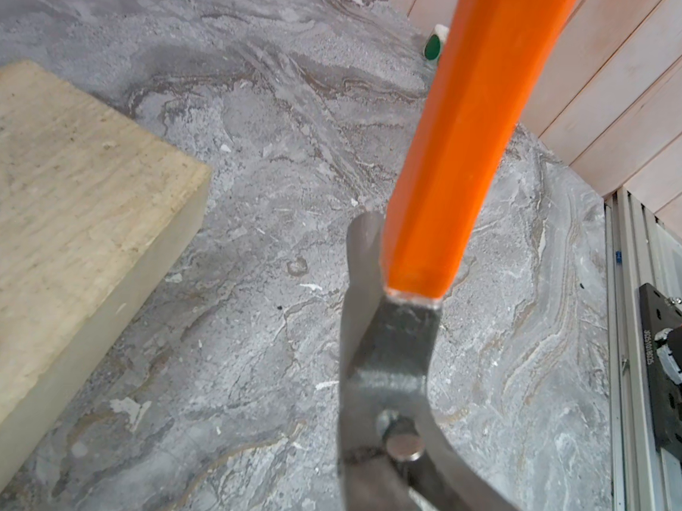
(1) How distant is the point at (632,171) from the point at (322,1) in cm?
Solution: 47.1
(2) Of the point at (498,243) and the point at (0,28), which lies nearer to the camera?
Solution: point at (0,28)
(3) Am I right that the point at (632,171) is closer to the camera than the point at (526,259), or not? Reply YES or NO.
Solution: NO
